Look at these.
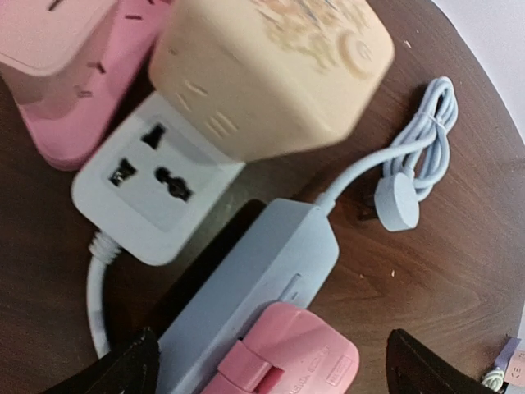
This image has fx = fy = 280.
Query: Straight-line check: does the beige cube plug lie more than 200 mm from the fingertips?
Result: no
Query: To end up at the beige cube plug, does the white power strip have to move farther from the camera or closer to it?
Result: closer
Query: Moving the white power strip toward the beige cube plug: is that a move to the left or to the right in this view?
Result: right
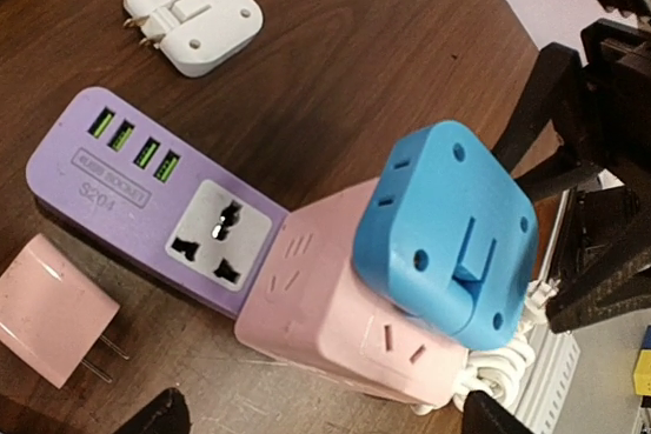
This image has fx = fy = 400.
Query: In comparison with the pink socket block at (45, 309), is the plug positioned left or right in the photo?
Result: right
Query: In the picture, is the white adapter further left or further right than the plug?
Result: left
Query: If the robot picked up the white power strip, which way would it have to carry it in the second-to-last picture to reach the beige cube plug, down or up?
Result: up
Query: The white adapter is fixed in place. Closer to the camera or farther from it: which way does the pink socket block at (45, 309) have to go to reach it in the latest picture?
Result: farther
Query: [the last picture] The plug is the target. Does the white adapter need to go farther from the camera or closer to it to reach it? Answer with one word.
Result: closer
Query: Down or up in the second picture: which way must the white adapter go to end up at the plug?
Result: down
